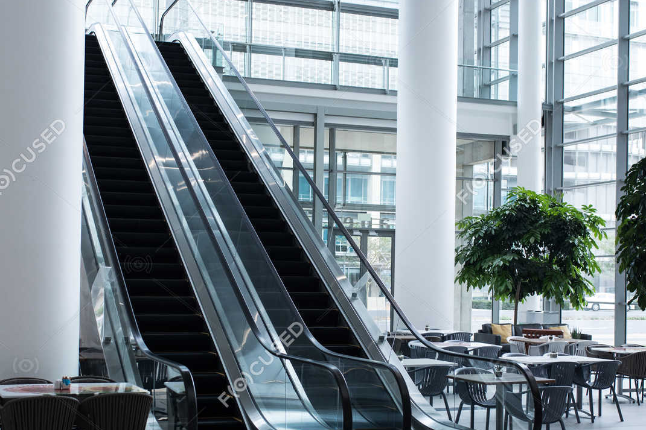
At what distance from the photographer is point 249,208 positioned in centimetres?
1233

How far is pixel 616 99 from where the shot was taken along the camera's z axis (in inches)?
782

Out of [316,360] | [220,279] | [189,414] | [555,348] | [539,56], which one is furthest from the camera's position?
[539,56]

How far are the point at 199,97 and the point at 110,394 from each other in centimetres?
834

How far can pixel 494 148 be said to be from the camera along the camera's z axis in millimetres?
22299

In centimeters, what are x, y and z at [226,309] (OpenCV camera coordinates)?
(-103, 101, 959)

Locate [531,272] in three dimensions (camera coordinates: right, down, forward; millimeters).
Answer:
(3633, 1013, 15655)

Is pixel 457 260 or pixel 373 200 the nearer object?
pixel 457 260

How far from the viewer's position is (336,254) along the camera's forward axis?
11350 millimetres

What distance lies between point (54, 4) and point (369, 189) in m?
13.6

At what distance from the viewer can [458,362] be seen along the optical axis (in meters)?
9.78

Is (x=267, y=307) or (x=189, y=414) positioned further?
(x=267, y=307)

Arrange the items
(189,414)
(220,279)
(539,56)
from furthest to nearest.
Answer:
(539,56) → (220,279) → (189,414)

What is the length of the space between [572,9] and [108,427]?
1735 centimetres

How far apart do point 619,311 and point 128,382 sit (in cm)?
1358

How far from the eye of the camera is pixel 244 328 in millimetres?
9133

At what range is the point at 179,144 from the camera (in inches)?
488

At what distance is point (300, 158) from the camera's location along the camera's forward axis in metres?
21.4

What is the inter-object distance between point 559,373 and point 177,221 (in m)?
5.15

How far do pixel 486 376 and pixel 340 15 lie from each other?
656 inches

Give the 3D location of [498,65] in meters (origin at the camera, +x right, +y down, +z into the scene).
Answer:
(4.57, -3.88, 23.67)

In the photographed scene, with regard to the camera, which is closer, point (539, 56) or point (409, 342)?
point (409, 342)

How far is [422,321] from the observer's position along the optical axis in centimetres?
1484
